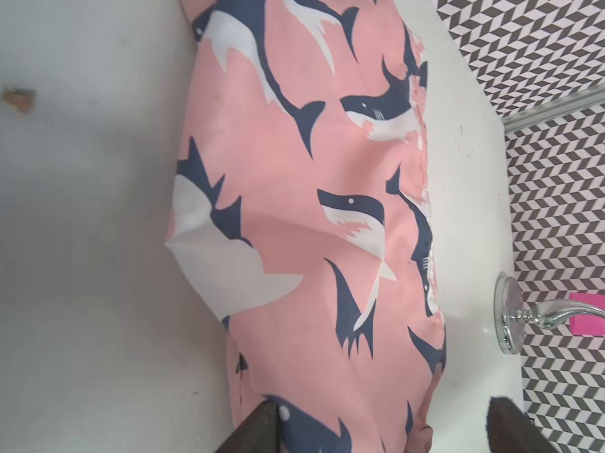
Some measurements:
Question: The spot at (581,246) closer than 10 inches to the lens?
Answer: no

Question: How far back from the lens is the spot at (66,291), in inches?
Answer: 5.8 inches

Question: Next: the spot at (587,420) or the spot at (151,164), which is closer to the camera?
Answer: the spot at (151,164)

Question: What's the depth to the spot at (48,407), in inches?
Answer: 5.6 inches

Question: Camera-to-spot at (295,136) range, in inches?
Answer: 6.8 inches

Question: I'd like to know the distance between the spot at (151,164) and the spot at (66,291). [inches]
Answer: 2.6 inches

